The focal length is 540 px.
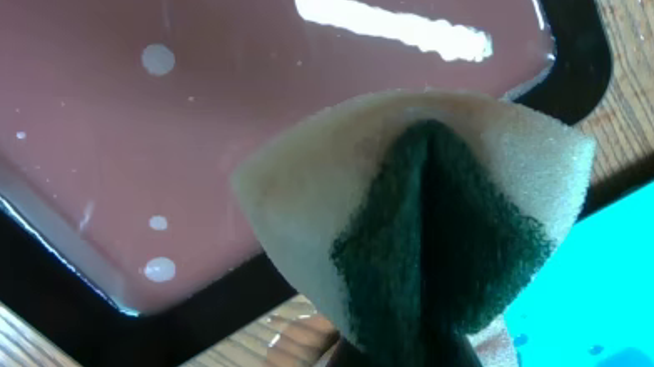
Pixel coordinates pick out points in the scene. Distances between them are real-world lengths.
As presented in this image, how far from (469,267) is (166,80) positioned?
197mm

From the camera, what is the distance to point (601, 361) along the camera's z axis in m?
0.379

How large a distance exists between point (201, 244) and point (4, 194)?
0.276 ft

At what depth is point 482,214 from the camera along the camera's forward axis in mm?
68

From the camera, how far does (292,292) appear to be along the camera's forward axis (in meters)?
0.254

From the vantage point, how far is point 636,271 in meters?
0.343

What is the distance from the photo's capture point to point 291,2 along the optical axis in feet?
0.755

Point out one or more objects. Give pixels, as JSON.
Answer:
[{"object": "folded sponge", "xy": [417, 224]}]

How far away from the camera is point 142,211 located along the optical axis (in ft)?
0.867

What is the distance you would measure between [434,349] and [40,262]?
22.9 cm

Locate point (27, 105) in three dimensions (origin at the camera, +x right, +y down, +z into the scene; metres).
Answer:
(-0.119, -0.032, 0.234)

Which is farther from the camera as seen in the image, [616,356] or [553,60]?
[616,356]

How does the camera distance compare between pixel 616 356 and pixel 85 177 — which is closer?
pixel 85 177

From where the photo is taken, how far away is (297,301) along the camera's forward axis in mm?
310

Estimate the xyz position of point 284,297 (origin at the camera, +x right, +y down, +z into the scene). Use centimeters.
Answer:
(-1.8, 5.1, 25.5)

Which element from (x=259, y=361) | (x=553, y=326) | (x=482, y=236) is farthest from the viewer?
(x=553, y=326)

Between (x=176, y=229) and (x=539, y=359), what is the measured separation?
0.256m

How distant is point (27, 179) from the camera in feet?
0.814
